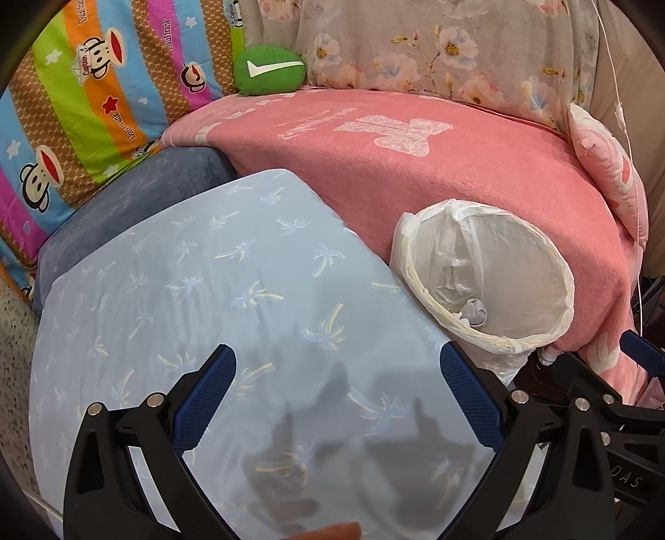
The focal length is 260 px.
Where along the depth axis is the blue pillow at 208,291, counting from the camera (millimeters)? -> around 277 millimeters
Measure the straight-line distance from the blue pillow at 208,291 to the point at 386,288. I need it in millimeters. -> around 206 millimeters
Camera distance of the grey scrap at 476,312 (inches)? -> around 15.9 inches
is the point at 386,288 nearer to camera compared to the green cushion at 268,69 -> yes
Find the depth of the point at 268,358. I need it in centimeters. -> around 22.1 centimeters
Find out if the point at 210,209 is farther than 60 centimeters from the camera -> no
